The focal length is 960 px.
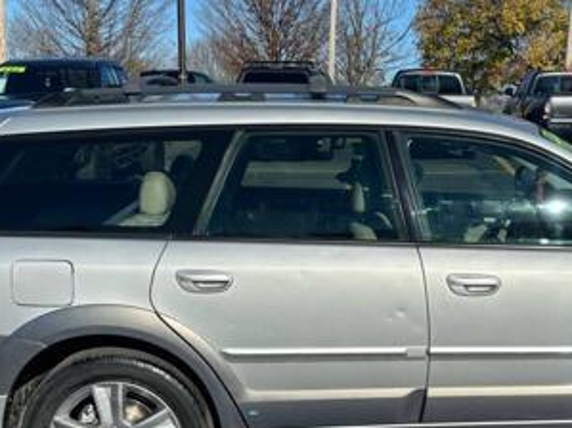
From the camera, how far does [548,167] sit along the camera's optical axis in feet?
12.9

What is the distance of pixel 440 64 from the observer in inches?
1515

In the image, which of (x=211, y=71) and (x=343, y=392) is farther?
(x=211, y=71)

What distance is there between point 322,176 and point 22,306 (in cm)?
127

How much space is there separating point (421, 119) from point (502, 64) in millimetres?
34242

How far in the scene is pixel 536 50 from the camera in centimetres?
3591

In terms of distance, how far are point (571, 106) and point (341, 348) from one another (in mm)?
15774

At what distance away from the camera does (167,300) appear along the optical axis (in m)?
3.76

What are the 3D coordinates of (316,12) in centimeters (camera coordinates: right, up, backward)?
(120, 742, -3666)

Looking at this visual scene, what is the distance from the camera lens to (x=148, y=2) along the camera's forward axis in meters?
39.0

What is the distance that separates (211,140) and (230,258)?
0.51 m

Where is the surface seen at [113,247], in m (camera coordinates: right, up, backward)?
(-0.65, -0.13, -3.83)

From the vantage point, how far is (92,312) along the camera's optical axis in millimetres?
3748

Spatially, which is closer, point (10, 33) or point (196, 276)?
point (196, 276)

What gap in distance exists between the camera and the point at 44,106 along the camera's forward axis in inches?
172

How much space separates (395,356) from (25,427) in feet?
4.80

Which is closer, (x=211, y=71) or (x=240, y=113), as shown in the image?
(x=240, y=113)

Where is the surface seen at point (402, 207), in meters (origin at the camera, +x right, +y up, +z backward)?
(0.47, 0.03, -3.89)

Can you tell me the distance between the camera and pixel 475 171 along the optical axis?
401 cm

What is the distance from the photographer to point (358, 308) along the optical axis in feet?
12.3

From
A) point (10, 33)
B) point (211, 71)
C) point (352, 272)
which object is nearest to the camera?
point (352, 272)

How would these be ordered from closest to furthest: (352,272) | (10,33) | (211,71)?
(352,272), (10,33), (211,71)

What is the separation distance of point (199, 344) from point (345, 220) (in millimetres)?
760
